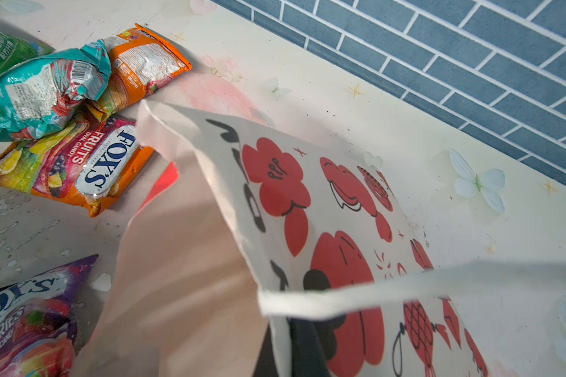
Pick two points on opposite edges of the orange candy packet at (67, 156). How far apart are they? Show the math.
Real size ≈ 10.8 cm
Edges: (55, 200), (80, 112)
Size in pixels = √((80 − 55)² + (200 − 112)²) = 91 px
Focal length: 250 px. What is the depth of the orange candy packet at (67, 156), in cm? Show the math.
Distance = focal length × real size ÷ size in pixels = 250 × 10.8 ÷ 91 = 29.7 cm
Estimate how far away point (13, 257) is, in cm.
27.1
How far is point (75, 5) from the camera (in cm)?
43.5
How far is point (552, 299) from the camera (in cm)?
35.9
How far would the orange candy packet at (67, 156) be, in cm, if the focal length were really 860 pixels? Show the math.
Distance = focal length × real size ÷ size in pixels = 860 × 10.8 ÷ 91 = 102.1 cm
